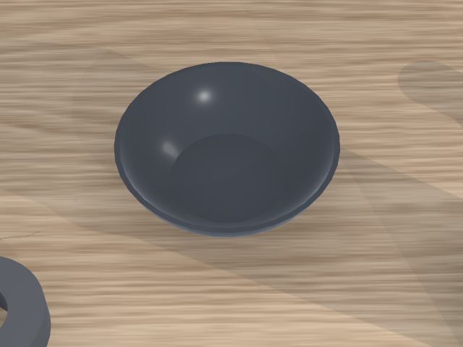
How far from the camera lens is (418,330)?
0.486 m

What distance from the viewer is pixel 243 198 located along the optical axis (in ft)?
1.752

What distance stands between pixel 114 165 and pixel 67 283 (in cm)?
8.3

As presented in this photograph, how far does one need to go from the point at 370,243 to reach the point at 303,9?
0.191 meters

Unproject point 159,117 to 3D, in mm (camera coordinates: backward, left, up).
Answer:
(-552, 41, 32)

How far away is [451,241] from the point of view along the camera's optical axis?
1.705 ft

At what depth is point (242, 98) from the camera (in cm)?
56.3

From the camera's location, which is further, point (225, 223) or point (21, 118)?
point (21, 118)

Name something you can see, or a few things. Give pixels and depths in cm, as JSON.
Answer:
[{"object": "bowl", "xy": [226, 148], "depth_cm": 55.7}]

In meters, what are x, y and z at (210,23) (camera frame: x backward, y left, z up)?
(-0.630, 0.014, 0.098)

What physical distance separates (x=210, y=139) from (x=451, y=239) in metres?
0.148

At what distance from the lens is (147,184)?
52.7 cm

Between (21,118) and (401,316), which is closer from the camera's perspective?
(401,316)

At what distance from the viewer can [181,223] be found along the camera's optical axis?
1.594 feet

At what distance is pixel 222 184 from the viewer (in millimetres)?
540

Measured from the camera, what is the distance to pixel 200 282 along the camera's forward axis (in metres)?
0.505

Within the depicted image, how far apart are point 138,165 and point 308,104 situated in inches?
4.01

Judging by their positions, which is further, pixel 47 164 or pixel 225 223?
pixel 47 164
